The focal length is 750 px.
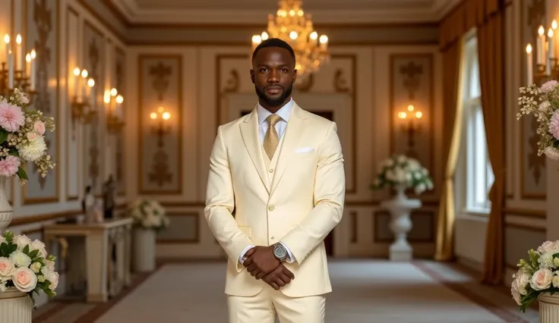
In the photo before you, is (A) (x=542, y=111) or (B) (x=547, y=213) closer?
(A) (x=542, y=111)

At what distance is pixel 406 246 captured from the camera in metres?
10.1

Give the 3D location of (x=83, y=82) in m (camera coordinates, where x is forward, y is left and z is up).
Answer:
(7.79, 2.04, 0.83)

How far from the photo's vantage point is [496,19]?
8125 mm

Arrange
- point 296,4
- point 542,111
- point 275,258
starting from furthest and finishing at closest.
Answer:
1. point 296,4
2. point 542,111
3. point 275,258

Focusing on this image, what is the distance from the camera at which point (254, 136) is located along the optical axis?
2.44 m

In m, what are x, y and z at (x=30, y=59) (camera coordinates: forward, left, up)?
(5.94, 1.98, 0.81)

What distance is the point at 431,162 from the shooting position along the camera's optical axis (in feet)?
35.5

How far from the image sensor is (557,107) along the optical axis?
11.2 ft

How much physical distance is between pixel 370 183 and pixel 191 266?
2924 mm

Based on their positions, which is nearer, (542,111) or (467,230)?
(542,111)

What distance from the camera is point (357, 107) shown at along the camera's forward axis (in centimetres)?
1083

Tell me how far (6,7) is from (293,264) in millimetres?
4448

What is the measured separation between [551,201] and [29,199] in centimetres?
439

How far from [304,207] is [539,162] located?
5013 mm

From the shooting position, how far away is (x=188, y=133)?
1080cm

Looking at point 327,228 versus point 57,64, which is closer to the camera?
point 327,228

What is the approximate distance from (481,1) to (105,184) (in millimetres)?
4684

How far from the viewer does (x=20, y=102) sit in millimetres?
3664

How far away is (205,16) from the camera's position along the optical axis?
10617 mm

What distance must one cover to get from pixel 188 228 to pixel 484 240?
4.24 meters

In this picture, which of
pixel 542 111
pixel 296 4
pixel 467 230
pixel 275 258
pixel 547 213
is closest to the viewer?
pixel 275 258

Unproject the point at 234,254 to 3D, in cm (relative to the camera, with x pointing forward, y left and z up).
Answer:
(230, 14, -29)
